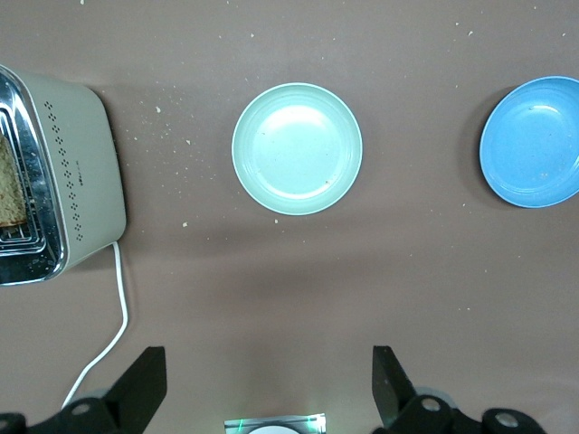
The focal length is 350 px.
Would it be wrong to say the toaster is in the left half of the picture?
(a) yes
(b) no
(b)
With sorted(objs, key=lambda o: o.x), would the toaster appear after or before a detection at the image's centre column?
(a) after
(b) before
(b)
